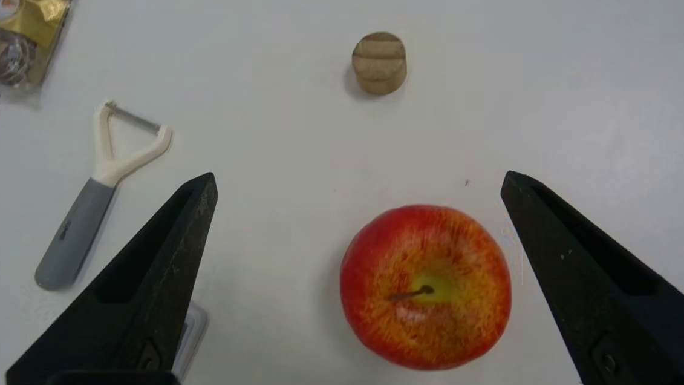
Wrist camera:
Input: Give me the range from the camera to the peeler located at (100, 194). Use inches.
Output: 10.7
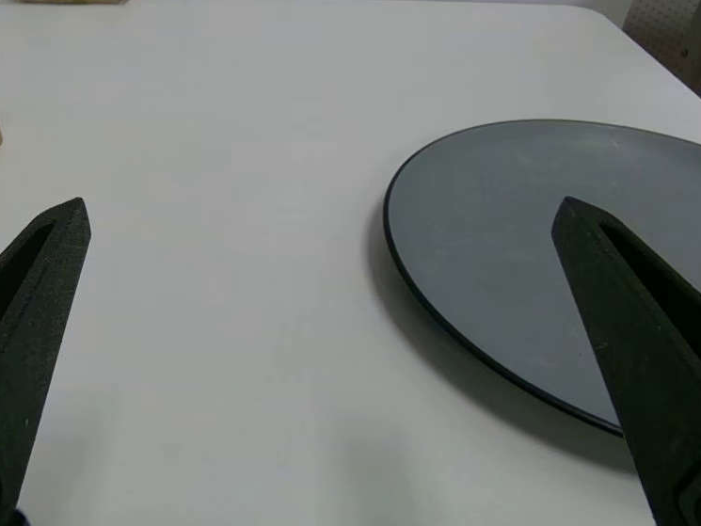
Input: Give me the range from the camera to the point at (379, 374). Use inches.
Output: 9.6
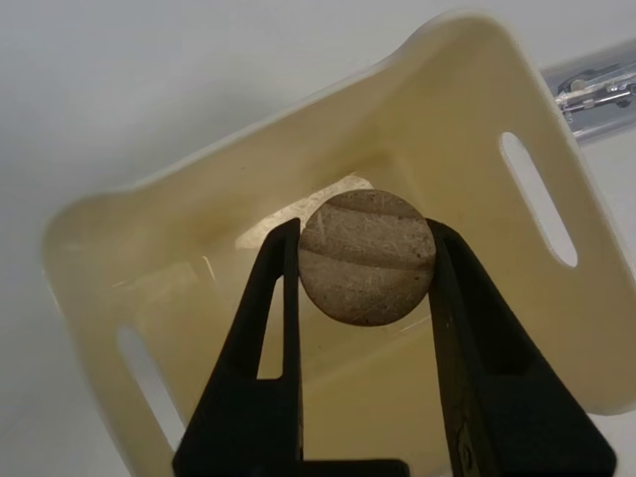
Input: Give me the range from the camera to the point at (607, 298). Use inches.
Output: 4.5
